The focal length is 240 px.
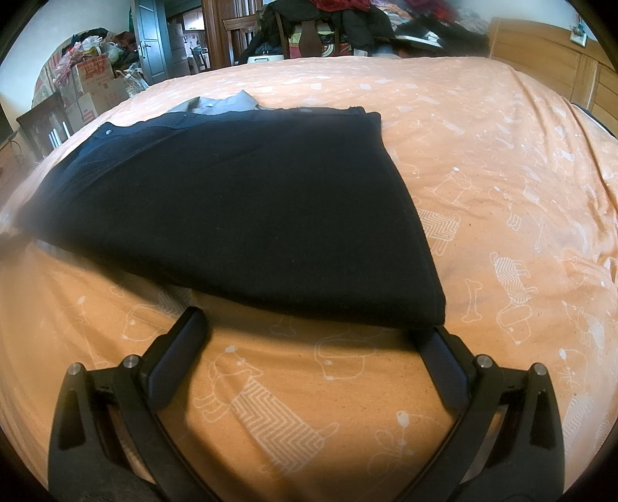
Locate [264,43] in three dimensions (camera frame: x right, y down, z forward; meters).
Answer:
(-0.271, -1.356, 1.179)

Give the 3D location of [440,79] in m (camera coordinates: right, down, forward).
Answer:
(0.377, -0.441, 0.449)

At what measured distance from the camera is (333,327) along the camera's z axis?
0.310ft

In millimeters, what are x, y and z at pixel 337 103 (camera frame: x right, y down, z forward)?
(51, -205, 308)

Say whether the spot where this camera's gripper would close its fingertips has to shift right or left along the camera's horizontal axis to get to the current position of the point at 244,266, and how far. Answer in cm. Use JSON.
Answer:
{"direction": "left", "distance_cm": 2.6}

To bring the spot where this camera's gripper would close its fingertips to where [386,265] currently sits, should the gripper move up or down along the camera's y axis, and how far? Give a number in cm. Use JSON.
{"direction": "up", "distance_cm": 2.6}

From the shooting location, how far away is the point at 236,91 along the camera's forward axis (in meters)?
0.41

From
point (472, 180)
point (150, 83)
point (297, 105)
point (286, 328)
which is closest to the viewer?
point (286, 328)

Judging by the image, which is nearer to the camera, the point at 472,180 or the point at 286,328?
the point at 286,328

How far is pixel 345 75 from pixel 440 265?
559mm

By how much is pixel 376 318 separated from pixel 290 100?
359 mm

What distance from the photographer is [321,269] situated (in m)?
0.09

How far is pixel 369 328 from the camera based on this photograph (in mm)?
93

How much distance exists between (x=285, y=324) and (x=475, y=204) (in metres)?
0.17

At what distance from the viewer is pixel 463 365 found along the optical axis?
58 millimetres

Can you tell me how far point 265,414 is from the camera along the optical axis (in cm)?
6.9

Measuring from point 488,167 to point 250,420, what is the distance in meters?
0.29

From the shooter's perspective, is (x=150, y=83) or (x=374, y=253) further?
(x=150, y=83)

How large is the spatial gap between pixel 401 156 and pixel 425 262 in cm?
13.7

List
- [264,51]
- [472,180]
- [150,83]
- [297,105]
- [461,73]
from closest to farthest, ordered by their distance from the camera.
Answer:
[472,180] → [297,105] → [461,73] → [264,51] → [150,83]

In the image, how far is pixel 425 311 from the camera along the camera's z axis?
0.258ft

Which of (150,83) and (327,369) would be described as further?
(150,83)

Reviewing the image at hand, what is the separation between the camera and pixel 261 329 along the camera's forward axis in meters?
0.10

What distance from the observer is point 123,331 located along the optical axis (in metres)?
0.09

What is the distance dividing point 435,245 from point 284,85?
45.0 cm

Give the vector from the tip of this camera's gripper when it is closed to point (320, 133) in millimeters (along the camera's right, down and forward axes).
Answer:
(15, -133, 69)

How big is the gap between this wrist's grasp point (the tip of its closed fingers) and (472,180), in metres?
0.18
